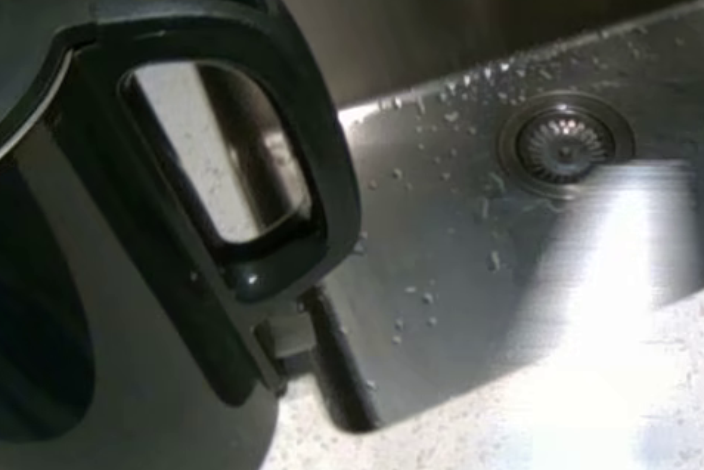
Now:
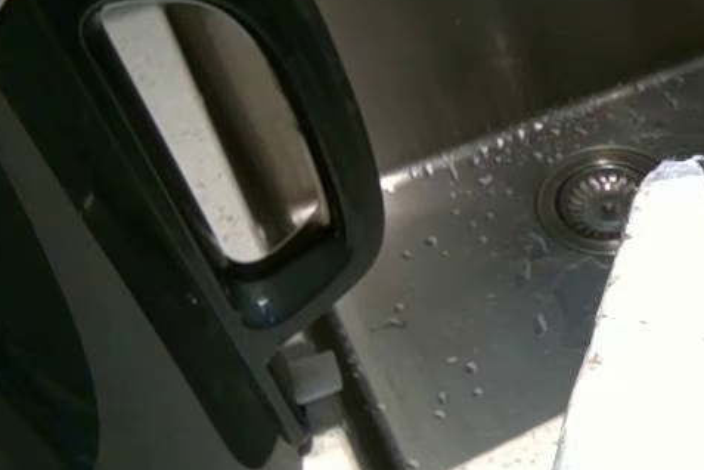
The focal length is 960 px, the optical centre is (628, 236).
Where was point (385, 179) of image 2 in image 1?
[356, 110]
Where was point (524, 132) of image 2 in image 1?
[490, 72]
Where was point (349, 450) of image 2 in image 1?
[319, 394]
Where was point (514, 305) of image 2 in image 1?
[471, 239]
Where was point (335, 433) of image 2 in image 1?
[308, 380]
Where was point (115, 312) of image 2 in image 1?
[137, 304]
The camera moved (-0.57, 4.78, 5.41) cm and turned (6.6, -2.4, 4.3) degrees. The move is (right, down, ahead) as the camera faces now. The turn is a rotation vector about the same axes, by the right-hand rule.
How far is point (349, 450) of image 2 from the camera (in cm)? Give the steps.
Match in image 1: (319, 394)
Lens distortion: small
Without the rotation = (319, 394) rotated by (-6.6, 2.4, -4.3) degrees = (372, 529)
Parallax in y = 529 - 450 = 79 px
Pixels from centre = 529 - 236 = 293 px
Depth = (focal length * move down - pixels from centre * move ahead) / parallax = (960 * 4.78 - 293 * 5.41) / 79 = (4588.8 - 1585.13) / 79 = 3003.67 / 79 = 38.0 cm
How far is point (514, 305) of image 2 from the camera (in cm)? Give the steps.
Match in image 1: (471, 239)
Lens distortion: small
Without the rotation = (471, 239) rotated by (-6.6, 2.4, -4.3) degrees = (516, 360)
Parallax in y = 360 - 305 = 55 px
Pixels from centre = 360 - 236 = 124 px
Depth = (focal length * move down - pixels from centre * move ahead) / parallax = (960 * 4.78 - 124 * 5.41) / 55 = (4588.8 - 670.84) / 55 = 3917.96 / 55 = 71.2 cm
